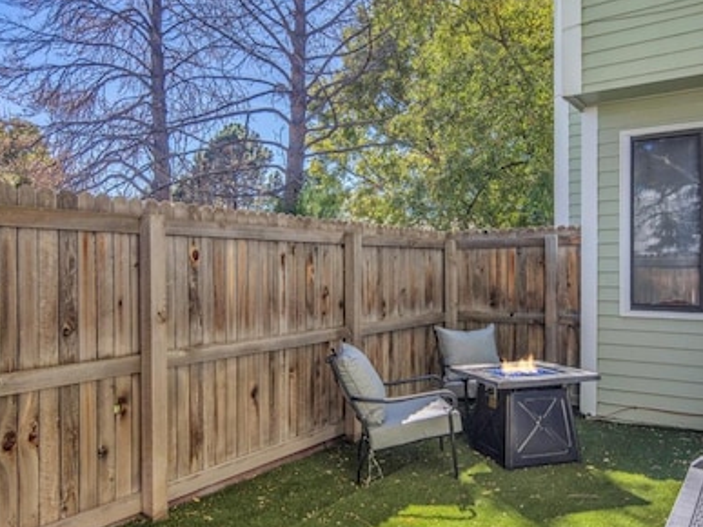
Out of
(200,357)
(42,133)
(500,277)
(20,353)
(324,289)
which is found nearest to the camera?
(20,353)

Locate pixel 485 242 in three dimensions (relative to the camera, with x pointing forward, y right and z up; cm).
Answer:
(636, 141, 21)

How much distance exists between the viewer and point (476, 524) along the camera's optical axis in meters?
3.31

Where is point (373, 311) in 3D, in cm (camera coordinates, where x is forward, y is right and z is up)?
(535, 20, -43)

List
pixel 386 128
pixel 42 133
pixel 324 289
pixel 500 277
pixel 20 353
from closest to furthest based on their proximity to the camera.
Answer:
pixel 20 353 → pixel 324 289 → pixel 500 277 → pixel 42 133 → pixel 386 128

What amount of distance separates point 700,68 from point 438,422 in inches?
138

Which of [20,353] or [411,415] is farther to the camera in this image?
[411,415]

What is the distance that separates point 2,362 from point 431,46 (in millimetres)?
10706

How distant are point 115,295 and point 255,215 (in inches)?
46.6

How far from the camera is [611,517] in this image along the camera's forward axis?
336 centimetres

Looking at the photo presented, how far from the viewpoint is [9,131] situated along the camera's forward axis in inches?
396

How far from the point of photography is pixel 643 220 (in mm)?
5520

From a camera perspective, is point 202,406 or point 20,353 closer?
point 20,353

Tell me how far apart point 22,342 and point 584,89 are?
485 centimetres

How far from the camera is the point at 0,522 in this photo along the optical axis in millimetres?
2793

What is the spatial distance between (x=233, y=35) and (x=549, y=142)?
5741 millimetres

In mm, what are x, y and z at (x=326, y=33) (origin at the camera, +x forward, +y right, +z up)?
(10954, -429, 3973)

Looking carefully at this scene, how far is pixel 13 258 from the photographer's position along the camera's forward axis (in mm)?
2901

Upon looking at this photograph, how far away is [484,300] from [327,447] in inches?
97.7

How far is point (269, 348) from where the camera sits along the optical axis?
428 cm

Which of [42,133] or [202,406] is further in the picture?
[42,133]

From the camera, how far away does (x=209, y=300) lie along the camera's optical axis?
152 inches

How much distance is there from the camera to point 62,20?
998cm
